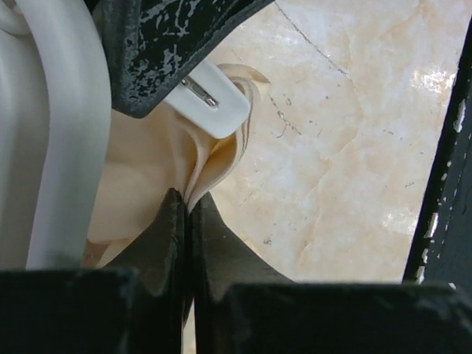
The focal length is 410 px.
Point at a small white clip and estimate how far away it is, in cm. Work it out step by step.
Position in the image: (205, 97)
Endpoints: (193, 122), (230, 81)
Span in pixels = sqrt((230 - 193)**2 + (122 - 81)**2) = 55 px
Actual span ~ 1.5 cm
Depth = focal length * actual span / span in pixels = 410 * 1.5 / 55 = 11.2 cm
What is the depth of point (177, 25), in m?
0.07
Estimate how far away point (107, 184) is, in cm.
17.8
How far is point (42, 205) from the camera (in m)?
0.07
